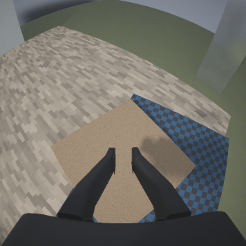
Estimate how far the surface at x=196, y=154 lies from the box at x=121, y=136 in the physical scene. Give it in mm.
160
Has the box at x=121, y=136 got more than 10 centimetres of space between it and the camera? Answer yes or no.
yes
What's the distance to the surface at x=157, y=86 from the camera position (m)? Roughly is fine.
0.37
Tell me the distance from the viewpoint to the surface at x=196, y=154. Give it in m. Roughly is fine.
0.27
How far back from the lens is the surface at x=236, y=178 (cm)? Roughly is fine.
95
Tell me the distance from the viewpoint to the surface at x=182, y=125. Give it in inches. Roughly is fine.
12
